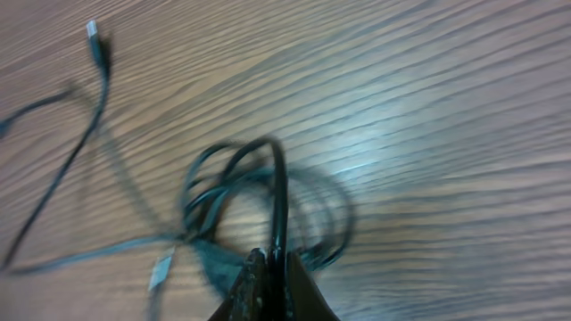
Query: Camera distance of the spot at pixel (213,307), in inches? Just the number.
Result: 8.8
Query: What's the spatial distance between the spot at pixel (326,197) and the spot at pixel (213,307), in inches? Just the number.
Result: 4.8
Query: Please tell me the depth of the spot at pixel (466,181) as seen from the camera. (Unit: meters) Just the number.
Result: 0.183
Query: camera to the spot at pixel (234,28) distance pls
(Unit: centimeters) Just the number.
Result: 24.1
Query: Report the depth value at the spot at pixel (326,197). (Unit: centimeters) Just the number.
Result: 20.6
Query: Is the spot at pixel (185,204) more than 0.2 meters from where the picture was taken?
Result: yes
